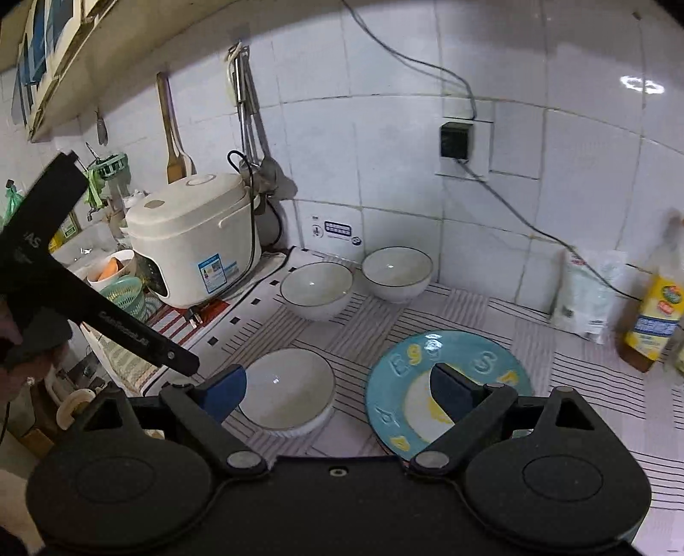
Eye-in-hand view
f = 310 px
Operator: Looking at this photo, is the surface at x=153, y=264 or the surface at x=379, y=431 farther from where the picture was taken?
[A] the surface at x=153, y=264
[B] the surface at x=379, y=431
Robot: [A]
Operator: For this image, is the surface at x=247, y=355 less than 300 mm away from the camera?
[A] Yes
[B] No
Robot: [B]
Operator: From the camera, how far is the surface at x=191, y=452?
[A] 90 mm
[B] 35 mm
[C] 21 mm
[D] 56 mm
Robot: [D]
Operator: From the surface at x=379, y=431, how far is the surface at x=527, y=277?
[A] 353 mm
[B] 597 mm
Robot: [A]
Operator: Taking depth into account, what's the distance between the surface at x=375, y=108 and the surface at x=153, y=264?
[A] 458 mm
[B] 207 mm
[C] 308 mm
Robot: [A]
